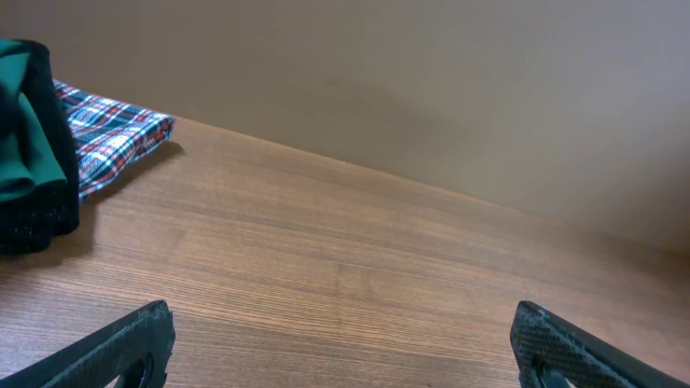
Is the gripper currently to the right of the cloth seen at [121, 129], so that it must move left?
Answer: Yes
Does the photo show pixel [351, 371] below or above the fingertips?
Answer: In the photo, pixel [351, 371] is below the fingertips.
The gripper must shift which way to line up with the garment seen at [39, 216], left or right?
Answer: The garment seen at [39, 216]? left.
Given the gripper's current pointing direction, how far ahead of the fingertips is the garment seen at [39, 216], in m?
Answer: 0.156 meters or so.
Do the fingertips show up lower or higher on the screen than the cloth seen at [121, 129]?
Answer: In the photo, the fingertips appear lower than the cloth seen at [121, 129].
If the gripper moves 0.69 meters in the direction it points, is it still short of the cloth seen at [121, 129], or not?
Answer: No
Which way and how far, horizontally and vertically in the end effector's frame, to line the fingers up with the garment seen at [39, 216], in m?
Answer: Move the gripper 0.231 meters left and 0.057 meters down.
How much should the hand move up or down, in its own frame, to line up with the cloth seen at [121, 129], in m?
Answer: In the gripper's frame, the vertical correction needed to align with the cloth seen at [121, 129] is 0.037 meters down.
